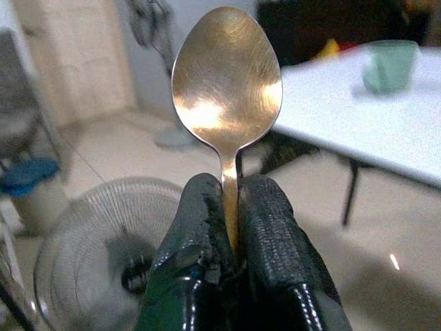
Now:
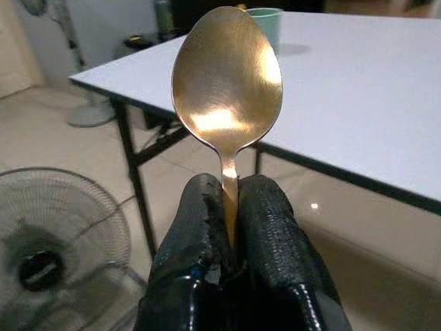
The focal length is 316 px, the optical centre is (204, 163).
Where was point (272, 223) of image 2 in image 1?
on the gripper
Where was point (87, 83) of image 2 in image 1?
hidden
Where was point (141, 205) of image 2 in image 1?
hidden
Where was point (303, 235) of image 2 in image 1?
on the gripper
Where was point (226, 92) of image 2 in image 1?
moved
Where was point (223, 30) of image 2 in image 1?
moved
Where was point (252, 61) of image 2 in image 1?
moved
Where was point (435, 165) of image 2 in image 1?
out of view
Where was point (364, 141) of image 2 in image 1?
out of view
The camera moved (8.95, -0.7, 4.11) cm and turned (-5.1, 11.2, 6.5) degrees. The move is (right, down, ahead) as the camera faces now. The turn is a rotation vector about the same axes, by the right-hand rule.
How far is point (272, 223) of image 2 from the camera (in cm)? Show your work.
Same point in image 1: it moves with the camera, so can't triangulate
Depth by eye ≈ 6.8 cm
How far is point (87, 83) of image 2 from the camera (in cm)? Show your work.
Same point in image 1: hidden, so can't triangulate
Depth by eye ≈ 57.6 cm
